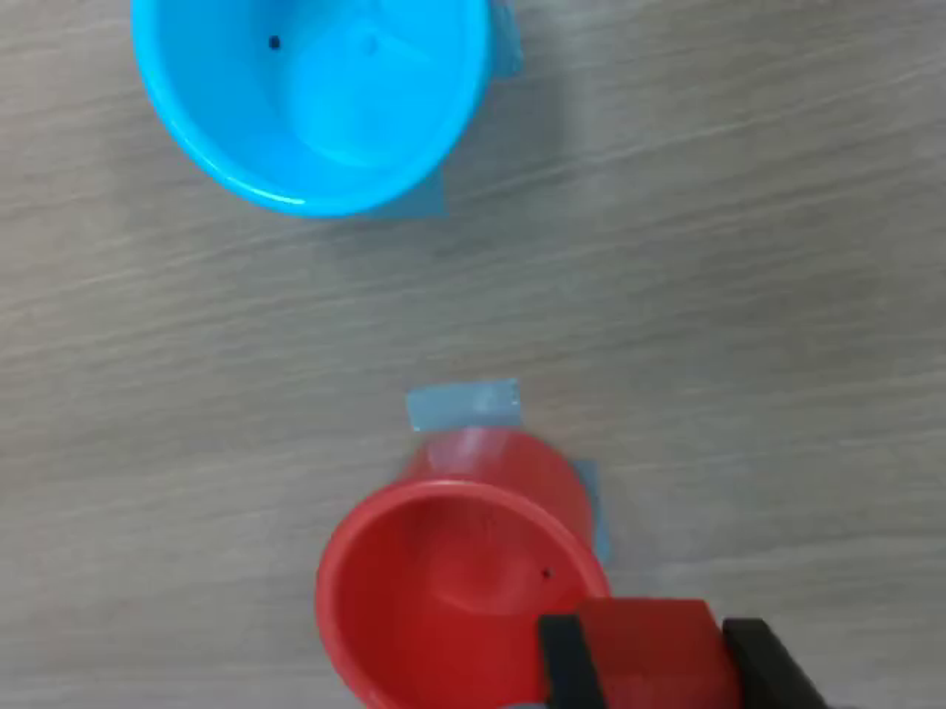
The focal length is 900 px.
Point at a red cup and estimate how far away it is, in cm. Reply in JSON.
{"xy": [441, 572], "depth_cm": 35.6}
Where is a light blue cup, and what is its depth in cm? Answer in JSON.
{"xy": [317, 107], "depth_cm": 31.8}
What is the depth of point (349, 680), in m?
0.297
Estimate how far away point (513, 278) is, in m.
0.328
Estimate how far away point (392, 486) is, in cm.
27.8
